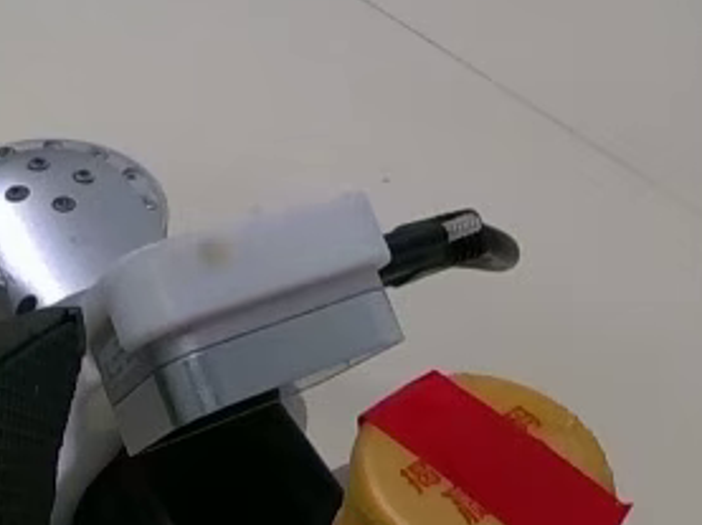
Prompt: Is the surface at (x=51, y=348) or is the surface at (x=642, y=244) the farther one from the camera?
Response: the surface at (x=642, y=244)

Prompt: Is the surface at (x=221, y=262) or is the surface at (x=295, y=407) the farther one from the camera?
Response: the surface at (x=295, y=407)

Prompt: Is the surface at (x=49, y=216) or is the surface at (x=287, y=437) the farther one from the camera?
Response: the surface at (x=49, y=216)

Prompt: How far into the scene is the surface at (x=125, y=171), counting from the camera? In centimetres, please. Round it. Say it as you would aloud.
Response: twenty-four centimetres

